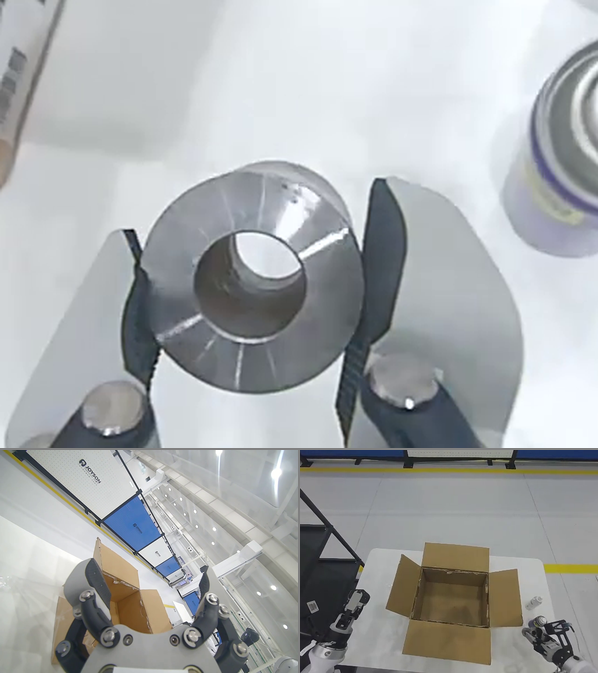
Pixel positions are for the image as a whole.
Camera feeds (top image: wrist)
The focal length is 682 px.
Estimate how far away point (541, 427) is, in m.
0.237
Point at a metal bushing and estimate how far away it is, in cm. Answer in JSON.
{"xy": [299, 232], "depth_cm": 11.2}
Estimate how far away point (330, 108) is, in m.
0.272
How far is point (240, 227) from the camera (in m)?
0.112
